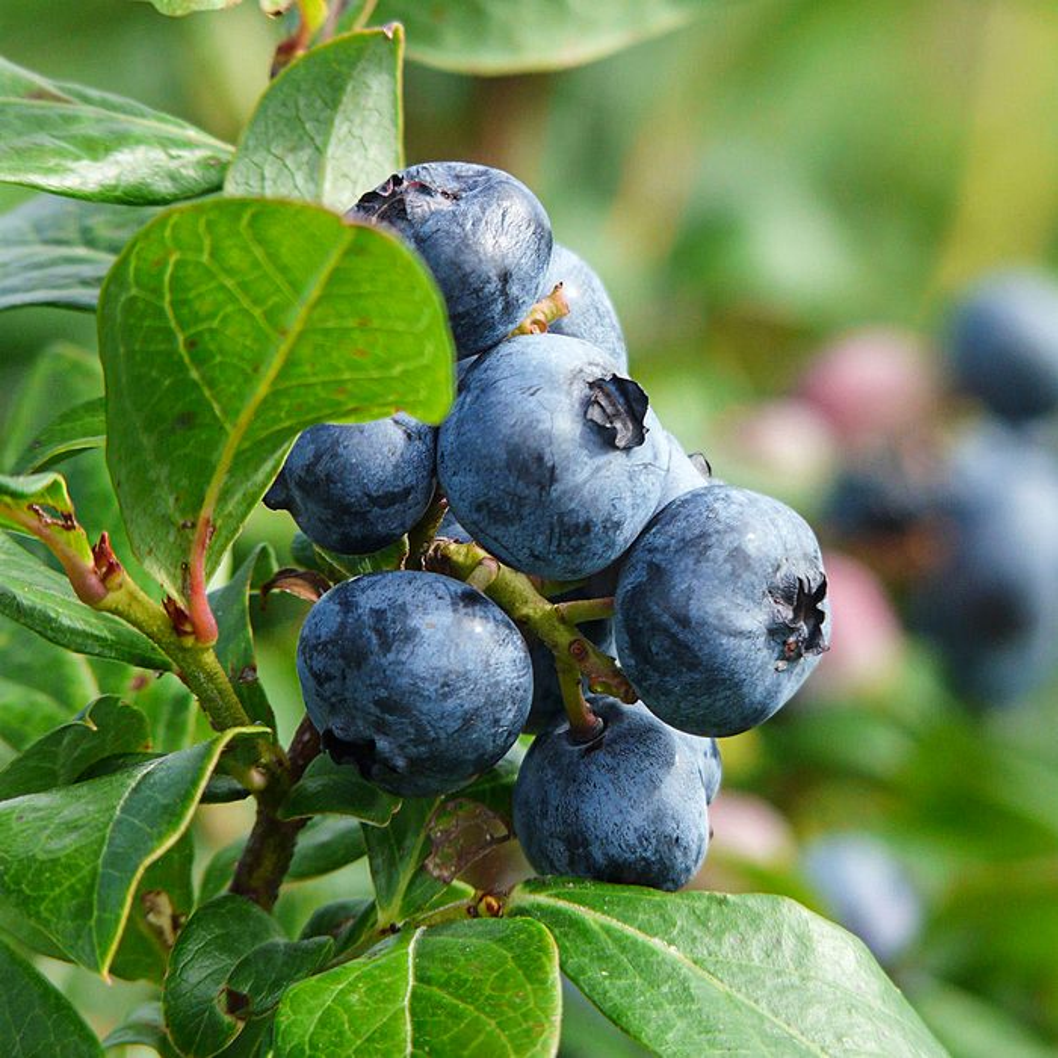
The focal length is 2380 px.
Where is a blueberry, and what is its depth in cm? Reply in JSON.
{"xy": [720, 609], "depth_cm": 15.0}
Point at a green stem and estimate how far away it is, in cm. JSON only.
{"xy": [540, 623], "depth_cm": 15.5}
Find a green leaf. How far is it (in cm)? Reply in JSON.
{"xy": [251, 360], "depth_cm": 14.0}
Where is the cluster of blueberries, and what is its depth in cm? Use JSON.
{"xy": [543, 519], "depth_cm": 14.8}
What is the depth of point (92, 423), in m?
0.167
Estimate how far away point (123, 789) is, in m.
0.147
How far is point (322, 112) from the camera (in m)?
0.161
